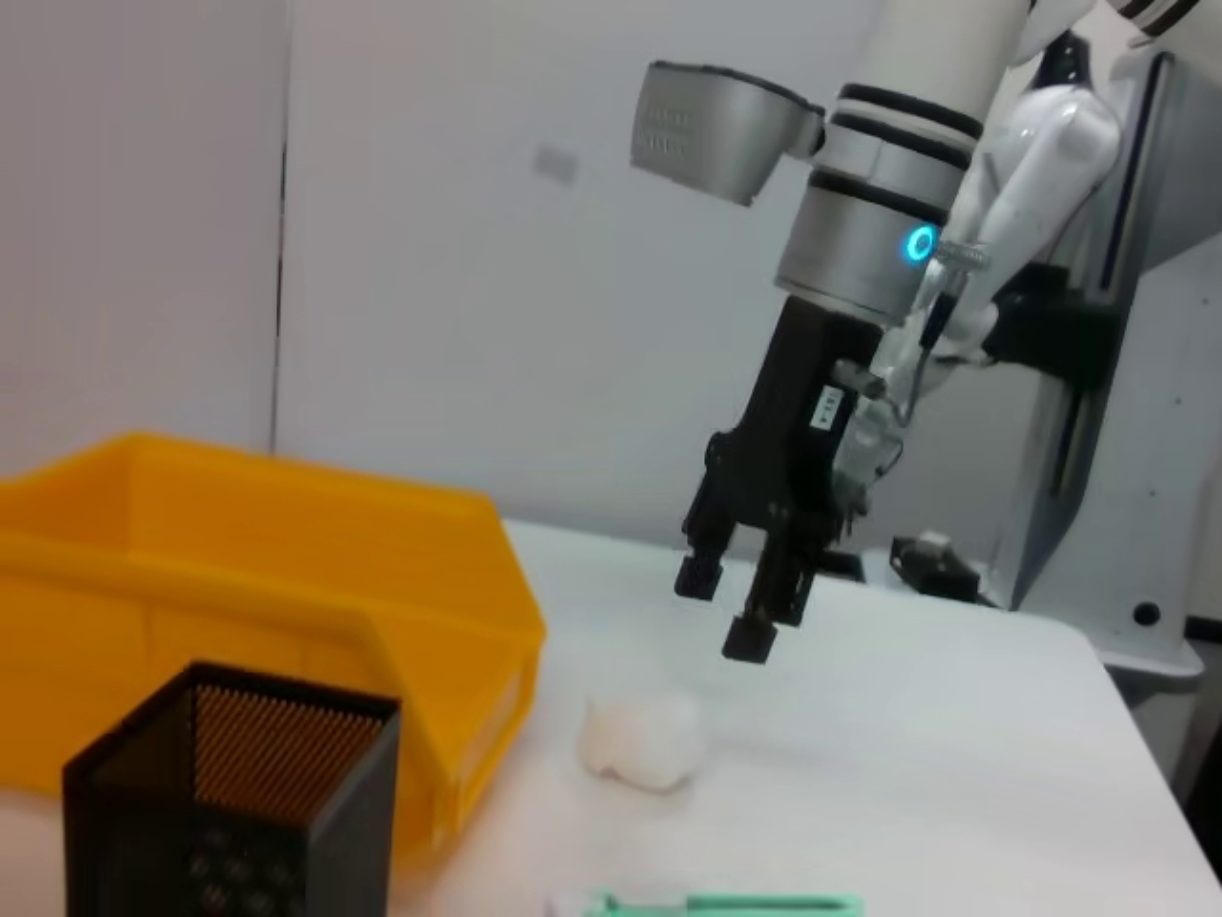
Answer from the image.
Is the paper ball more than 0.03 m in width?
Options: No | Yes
Yes
